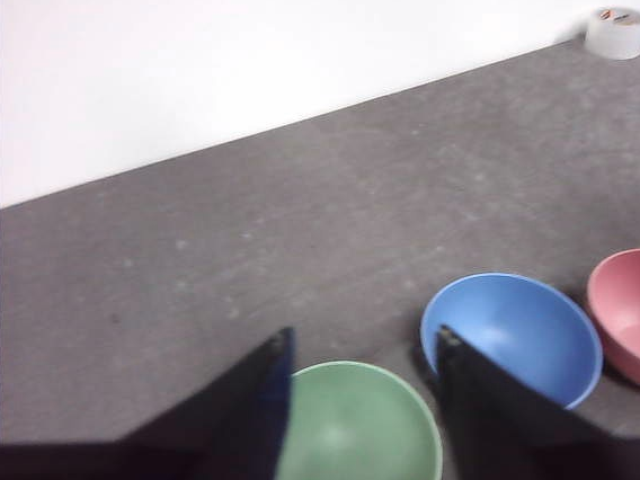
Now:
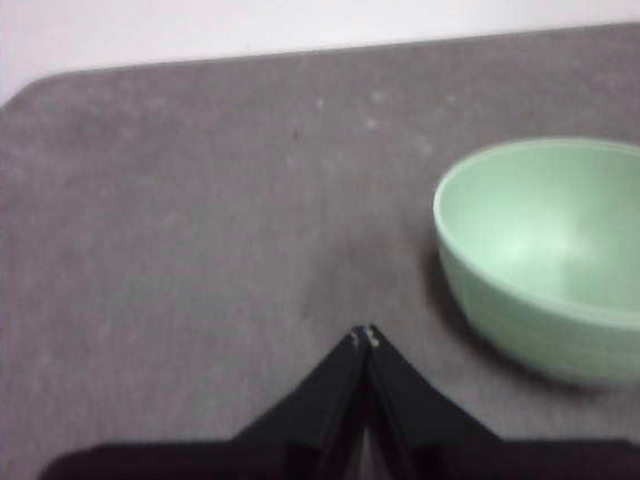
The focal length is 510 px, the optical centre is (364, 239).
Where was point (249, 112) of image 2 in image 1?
[59, 284]
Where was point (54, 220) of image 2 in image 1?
out of view
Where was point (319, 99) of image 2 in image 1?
[126, 252]
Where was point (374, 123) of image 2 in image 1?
[183, 279]
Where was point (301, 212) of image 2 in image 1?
[134, 419]
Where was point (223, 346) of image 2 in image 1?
out of view
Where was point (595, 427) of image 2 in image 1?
out of view
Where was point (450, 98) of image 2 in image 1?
[246, 230]
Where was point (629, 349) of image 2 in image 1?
out of view
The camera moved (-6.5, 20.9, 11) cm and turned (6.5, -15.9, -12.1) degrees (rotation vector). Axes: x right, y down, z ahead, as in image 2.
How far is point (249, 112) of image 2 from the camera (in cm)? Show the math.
Same point in image 1: (59, 284)
Lens distortion: small
Without the rotation = (59, 284) rotated by (-6.5, 15.9, 12.1) degrees = (217, 290)
Parallax in y = 290 − 112 = 178 px
Pixels from centre = 290 − 239 = 51 px
Depth = (focal length × move down − pixels from centre × move ahead) ÷ parallax = (510 × 20.9 − 51 × 11) ÷ 178 = (10659 − 561) ÷ 178 = 10098 ÷ 178 = 56.7 cm
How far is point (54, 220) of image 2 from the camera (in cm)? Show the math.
Same point in image 1: out of view, so can't triangulate
Depth by eye ≈ 39.8 cm
